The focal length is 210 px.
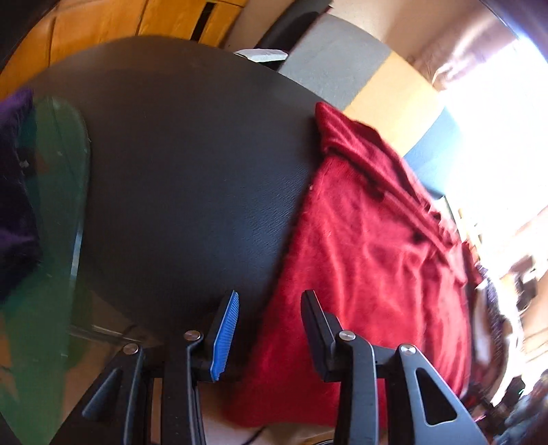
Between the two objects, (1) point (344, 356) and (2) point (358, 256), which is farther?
(2) point (358, 256)

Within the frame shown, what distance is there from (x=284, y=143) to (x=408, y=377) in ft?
0.953

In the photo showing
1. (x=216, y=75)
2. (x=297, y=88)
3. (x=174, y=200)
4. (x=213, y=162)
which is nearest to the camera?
(x=174, y=200)

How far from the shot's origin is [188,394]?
1.88 inches

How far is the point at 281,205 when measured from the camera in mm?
210

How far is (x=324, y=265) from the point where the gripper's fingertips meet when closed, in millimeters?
61

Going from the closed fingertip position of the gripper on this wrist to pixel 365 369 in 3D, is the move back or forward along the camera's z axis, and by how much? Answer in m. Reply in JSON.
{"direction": "back", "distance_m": 0.074}

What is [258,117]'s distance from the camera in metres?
0.296

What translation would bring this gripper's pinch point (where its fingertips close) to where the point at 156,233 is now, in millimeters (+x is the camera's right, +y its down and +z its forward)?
(-89, -38, 20)

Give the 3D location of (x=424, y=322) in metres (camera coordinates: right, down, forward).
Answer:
(0.193, 0.105, 0.197)

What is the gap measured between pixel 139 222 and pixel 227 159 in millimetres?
122

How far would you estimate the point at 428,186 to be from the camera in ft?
3.072

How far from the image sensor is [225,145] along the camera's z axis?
0.236 m

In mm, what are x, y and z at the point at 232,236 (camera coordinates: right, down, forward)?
(-31, -2, 175)

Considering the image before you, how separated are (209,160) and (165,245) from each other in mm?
113

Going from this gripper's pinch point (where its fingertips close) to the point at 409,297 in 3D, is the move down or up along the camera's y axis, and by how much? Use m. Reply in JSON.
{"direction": "down", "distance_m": 0.035}

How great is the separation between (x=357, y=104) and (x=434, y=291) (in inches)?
37.37

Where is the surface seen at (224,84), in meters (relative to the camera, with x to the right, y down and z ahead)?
(-0.086, -0.293, 0.319)

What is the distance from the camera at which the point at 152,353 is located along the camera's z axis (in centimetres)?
6.9

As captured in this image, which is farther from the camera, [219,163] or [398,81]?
[398,81]

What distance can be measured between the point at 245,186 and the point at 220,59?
45.8 cm

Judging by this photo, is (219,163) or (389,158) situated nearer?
(219,163)

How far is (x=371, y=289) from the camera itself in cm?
18.0

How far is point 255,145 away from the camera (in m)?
0.254

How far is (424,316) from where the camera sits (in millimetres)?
203

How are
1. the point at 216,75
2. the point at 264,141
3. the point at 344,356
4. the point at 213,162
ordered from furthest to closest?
the point at 216,75, the point at 264,141, the point at 213,162, the point at 344,356

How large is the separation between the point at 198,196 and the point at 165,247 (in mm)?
61
